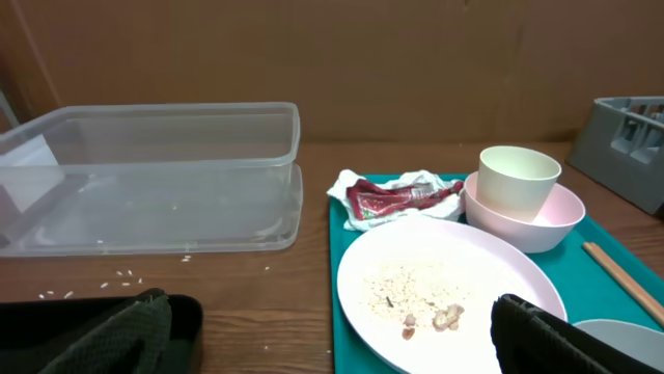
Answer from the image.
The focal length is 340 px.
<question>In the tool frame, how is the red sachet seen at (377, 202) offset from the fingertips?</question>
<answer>49 mm to the right; 111 mm down; 268 mm forward.</answer>
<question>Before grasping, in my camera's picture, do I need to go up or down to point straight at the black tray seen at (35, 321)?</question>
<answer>Down.</answer>
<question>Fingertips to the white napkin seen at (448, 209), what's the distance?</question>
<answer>311 mm.</answer>
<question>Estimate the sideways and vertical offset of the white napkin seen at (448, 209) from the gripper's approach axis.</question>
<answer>129 mm to the right; 115 mm down.</answer>
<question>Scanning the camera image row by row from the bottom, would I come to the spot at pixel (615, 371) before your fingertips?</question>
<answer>Yes.</answer>
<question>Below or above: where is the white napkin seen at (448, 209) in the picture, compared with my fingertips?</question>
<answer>Above.</answer>
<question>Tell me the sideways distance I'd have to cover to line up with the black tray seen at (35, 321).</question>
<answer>227 mm to the left.</answer>
